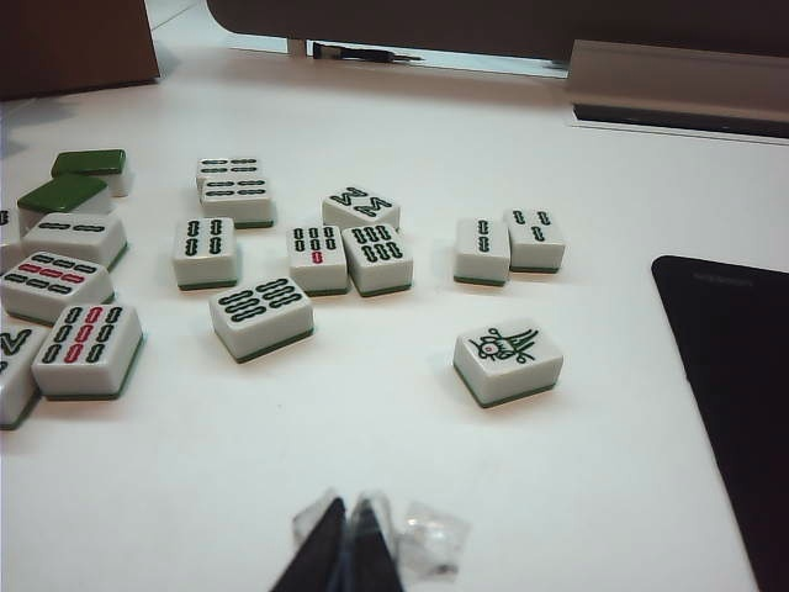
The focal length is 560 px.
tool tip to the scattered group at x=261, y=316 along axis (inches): 6.7
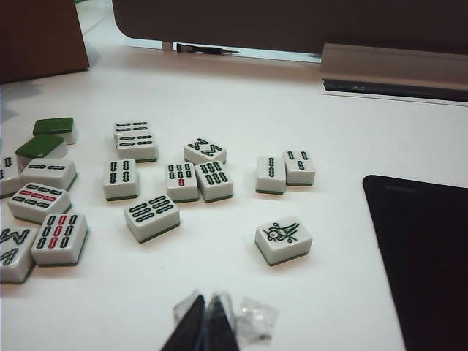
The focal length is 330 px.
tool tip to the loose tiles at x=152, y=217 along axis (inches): 7.3
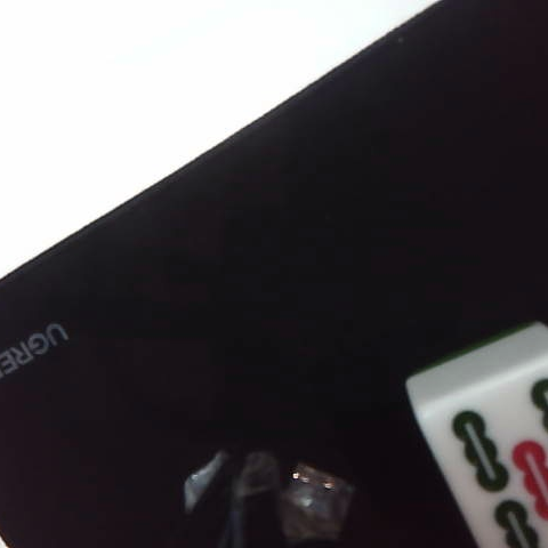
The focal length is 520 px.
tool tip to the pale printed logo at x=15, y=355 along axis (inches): 2.3
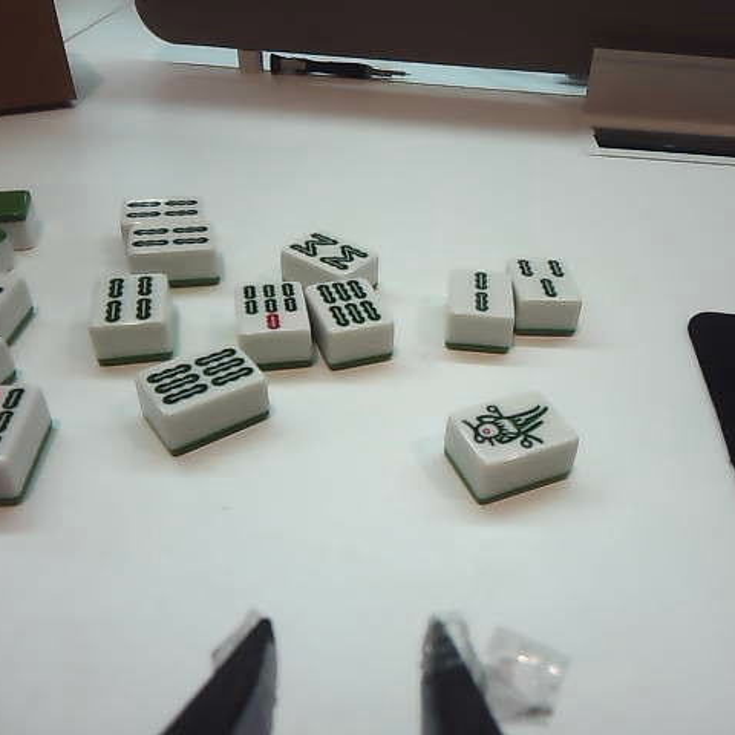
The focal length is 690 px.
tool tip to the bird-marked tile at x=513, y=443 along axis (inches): 6.0
